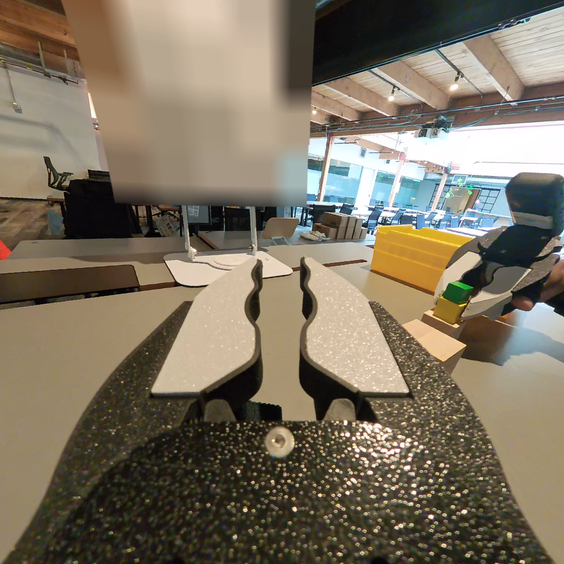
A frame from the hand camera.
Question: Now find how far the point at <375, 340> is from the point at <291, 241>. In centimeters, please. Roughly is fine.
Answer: 234 centimetres

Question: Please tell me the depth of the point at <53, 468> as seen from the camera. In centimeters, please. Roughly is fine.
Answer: 14 centimetres

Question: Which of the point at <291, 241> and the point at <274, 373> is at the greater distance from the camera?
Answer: the point at <291, 241>

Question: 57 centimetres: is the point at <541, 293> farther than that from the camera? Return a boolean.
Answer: false

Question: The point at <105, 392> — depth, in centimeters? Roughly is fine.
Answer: 6 centimetres

